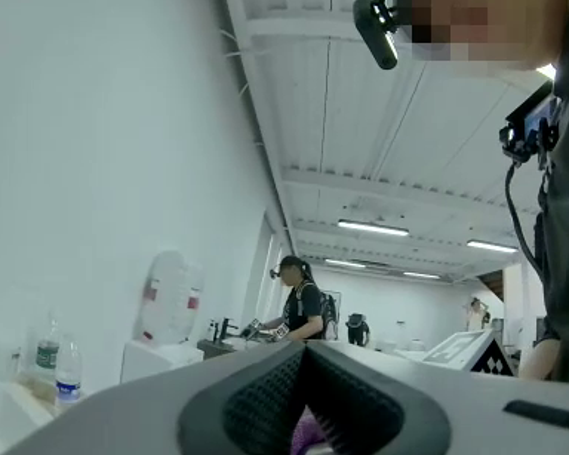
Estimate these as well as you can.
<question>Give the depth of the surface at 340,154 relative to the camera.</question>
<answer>approx. 2526 mm</answer>
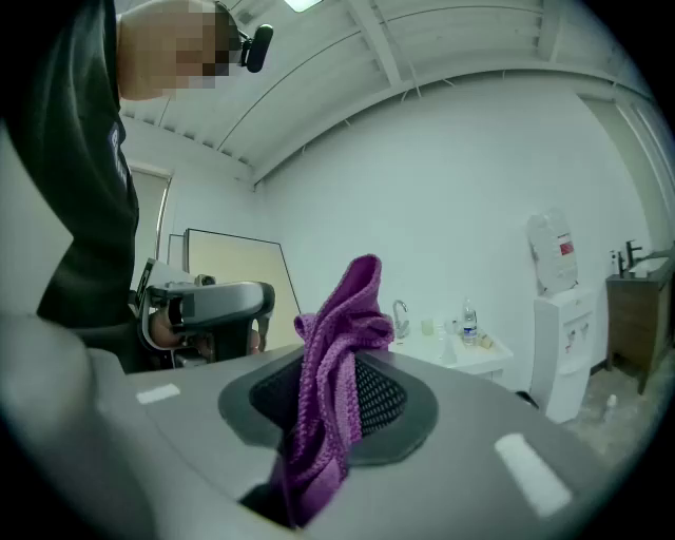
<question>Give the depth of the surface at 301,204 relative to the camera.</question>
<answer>approx. 1538 mm</answer>
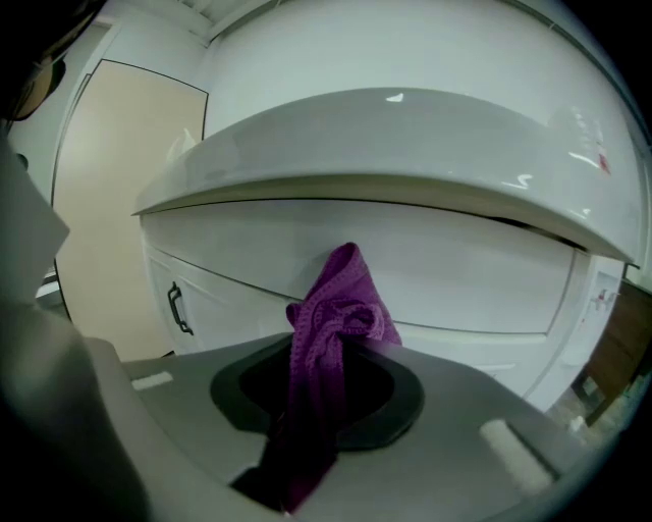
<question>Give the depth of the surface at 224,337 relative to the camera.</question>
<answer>approx. 226 mm</answer>
